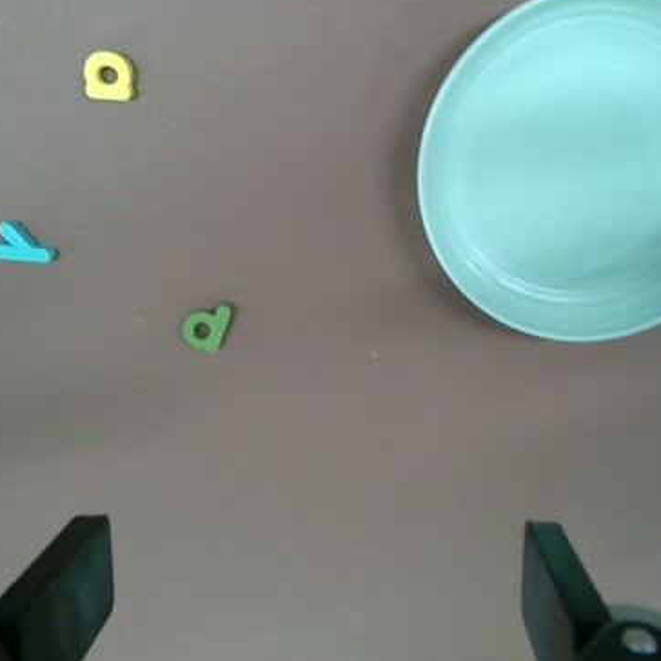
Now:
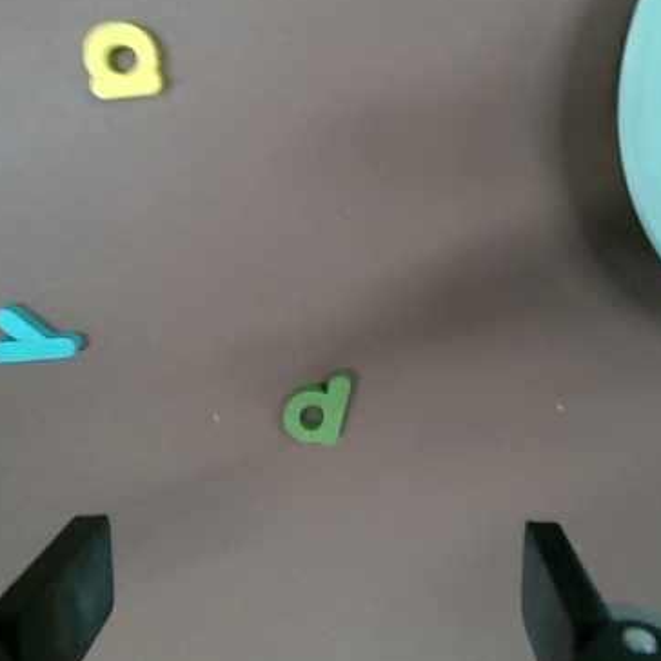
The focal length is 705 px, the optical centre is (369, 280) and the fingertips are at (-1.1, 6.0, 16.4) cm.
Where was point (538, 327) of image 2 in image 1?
[364, 296]
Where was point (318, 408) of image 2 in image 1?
[207, 325]
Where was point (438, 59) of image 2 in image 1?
[316, 108]
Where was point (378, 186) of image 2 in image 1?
[267, 183]
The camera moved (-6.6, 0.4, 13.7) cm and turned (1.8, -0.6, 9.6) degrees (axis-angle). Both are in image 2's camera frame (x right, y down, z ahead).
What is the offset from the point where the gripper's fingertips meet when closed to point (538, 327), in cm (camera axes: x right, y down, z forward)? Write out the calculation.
Match in image 1: (364, 296)
Lens distortion: small
Without the rotation = (364, 296) rotated by (-1.8, 0.6, -9.6) degrees = (376, 318)
Parallax in x = 376 − 538 = -162 px
Pixels from centre = 376 − 369 = 7 px
Depth = (focal length × move right − pixels from centre × move ahead) / parallax = (705 × (-6.6) − 7 × 13.7) / (-162) = (-4653 − 95.9) / (-162) = -4748.9 / (-162) = 29.3 cm
Right of the camera = (x − centre x) × depth / focal length = (538 − 369) × 29.3 / 705 = 7.0 cm
Down from the camera = (y − centre y) × depth / focal length = (327 − 280) × 29.3 / 705 = 2.0 cm
From the fingertips = (right, down, depth) − fingertips = (7.0, 2.0, 29.3) − (-1.1, 6.0, 16.4) = (8.1, -4.0, 12.9) cm
Would closing now pinch that exact spot? no
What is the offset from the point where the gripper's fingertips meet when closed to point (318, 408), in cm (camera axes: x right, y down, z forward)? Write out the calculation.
Match in image 1: (207, 325)
Lens distortion: small
Without the rotation = (207, 325) rotated by (-1.8, 0.6, -9.6) degrees = (226, 373)
Parallax in x = 226 − 318 = -92 px
Pixels from centre = 226 − 369 = -143 px
Depth = (focal length × move right − pixels from centre × move ahead) / parallax = (705 × (-6.6) − (-143) × 13.7) / (-92) = (-4653 − (-1959.1)) / (-92) = -2693.9 / (-92) = 29.3 cm
Right of the camera = (x − centre x) × depth / focal length = (318 − 369) × 29.3 / 705 = -2.1 cm
Down from the camera = (y − centre y) × depth / focal length = (408 − 280) × 29.3 / 705 = 5.3 cm
From the fingertips = (right, down, depth) − fingertips = (-2.1, 5.3, 29.3) − (-1.1, 6.0, 16.4) = (-1.0, -0.7, 12.9) cm
Would closing now pinch that exact spot? no
